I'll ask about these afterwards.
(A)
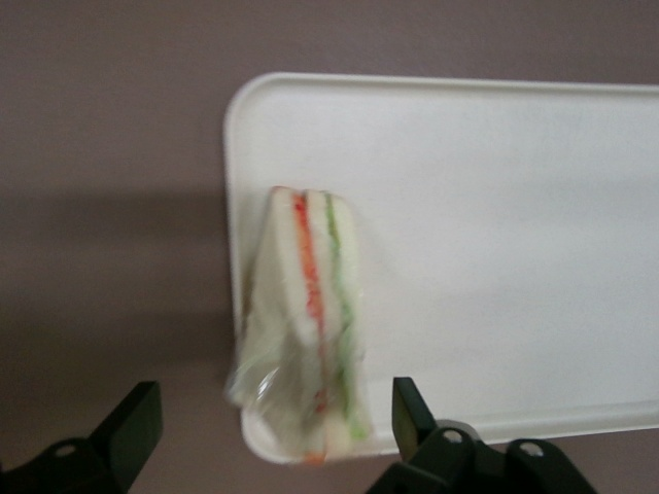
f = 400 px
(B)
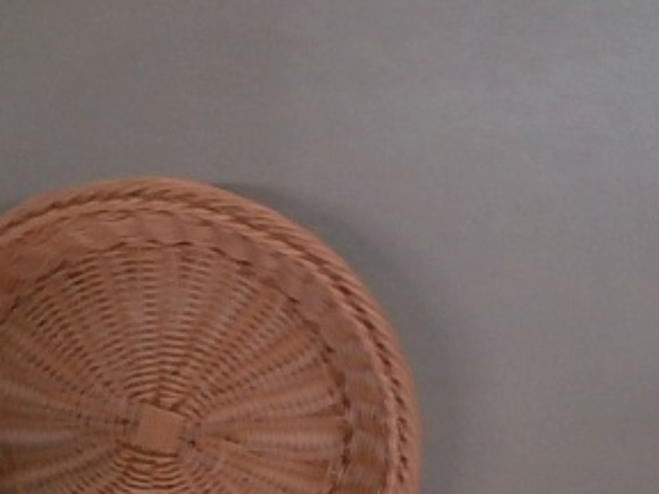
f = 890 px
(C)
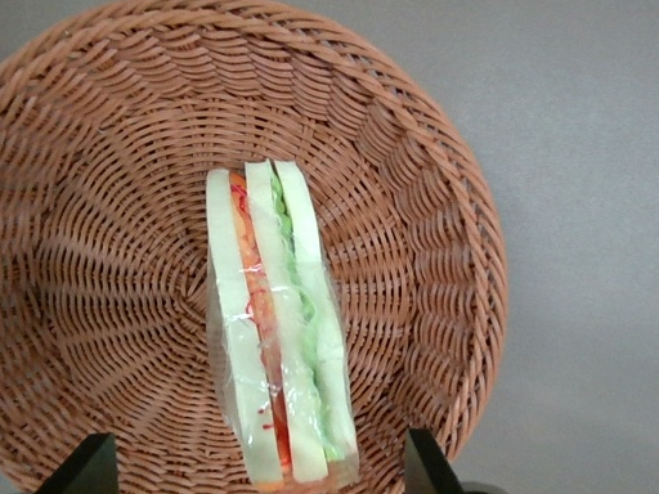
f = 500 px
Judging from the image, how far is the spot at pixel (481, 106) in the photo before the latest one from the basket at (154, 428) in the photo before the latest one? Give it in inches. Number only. 10.3
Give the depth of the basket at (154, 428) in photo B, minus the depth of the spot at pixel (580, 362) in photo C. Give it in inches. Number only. 8.3
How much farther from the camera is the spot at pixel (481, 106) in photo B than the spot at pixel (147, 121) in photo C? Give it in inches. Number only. 9.5
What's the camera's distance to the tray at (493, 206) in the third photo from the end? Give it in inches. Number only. 10.9
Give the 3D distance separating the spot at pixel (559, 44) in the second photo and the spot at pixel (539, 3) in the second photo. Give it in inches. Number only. 1.0
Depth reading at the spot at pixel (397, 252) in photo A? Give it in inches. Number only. 10.9
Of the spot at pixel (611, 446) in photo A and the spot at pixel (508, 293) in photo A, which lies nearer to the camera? spot at pixel (508, 293) in photo A
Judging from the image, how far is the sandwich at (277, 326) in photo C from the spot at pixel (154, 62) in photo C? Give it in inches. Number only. 5.6
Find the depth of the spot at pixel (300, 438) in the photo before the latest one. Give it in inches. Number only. 20.3
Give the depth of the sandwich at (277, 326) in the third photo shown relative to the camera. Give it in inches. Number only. 7.9
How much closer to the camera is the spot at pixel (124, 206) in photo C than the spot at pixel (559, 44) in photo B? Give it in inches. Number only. 9.1
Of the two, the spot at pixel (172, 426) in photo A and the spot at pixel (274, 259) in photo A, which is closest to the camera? spot at pixel (274, 259) in photo A
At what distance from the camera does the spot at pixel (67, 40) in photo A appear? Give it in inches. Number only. 8.6
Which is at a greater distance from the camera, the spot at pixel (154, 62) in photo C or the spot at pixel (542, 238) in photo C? spot at pixel (542, 238) in photo C
